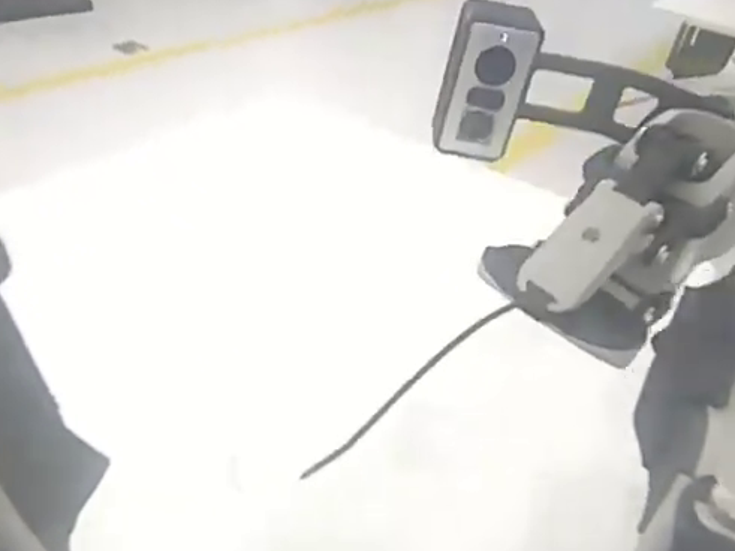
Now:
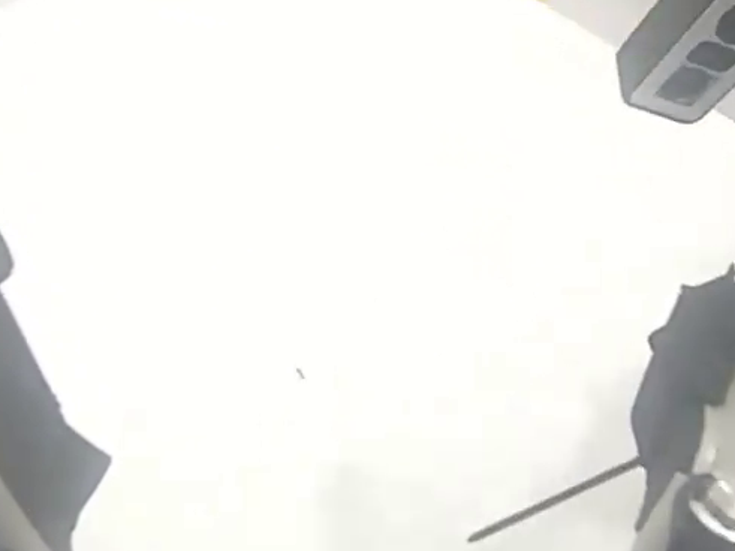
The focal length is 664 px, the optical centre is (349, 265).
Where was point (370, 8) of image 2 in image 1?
[298, 175]
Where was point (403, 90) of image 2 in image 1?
[330, 232]
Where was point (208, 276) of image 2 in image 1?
[143, 397]
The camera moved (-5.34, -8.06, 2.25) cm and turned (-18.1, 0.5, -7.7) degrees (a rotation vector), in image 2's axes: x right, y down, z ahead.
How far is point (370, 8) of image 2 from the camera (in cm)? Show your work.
In image 1: (298, 175)
Lens distortion: small
Without the rotation = (298, 175) rotated by (18.1, -0.5, 7.7) degrees = (316, -63)
Disparity in y = -63 - 8 = -71 px
Pixels from centre = -63 - 265 = -328 px
Depth = (focal length * move down - pixels from centre * move ahead) / disparity = (664 * (-8.06) - (-328) * 2.25) / (-71) = (-5351.84 - (-738)) / (-71) = -4613.84 / (-71) = 65.0 cm
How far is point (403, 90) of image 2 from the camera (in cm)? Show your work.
In image 1: (330, 232)
Lens distortion: small
Without the rotation = (330, 232) rotated by (18.1, -0.5, 7.7) degrees = (342, 9)
Disparity in y = 9 - 90 = -81 px
Pixels from centre = 9 - 265 = -256 px
Depth = (focal length * move down - pixels from centre * move ahead) / disparity = (664 * (-8.06) - (-256) * 2.25) / (-81) = (-5351.84 - (-576)) / (-81) = -4775.84 / (-81) = 59.0 cm
